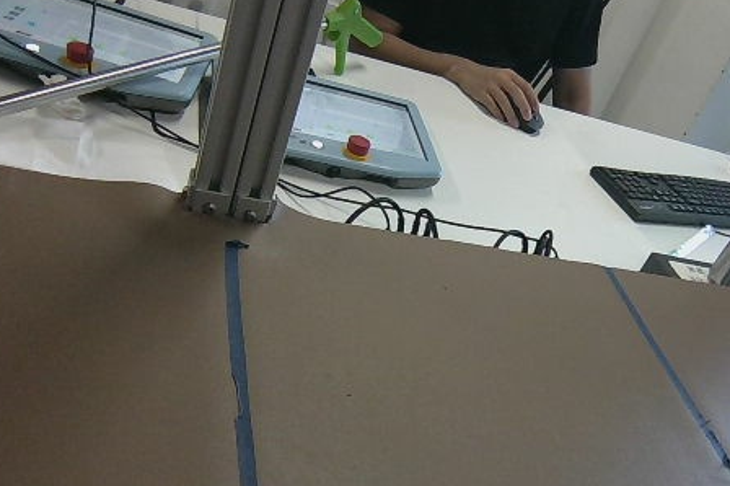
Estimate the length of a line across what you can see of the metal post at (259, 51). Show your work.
Actual size ≈ 6.0 cm
Edge pixels: (223, 42), (308, 65)
Size in pixels = √((308 − 223)² + (65 − 42)²) = 88 px
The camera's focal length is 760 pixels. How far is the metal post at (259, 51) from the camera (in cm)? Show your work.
Distance from the camera = focal length × actual size / size in pixels = 760 × 6.0 / 88 = 51.8 cm
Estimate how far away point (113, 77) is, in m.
0.85
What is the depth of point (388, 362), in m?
0.57
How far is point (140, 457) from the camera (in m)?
0.43
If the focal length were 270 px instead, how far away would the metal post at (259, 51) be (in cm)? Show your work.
Distance from the camera = focal length × actual size / size in pixels = 270 × 6.0 / 88 = 18.4 cm
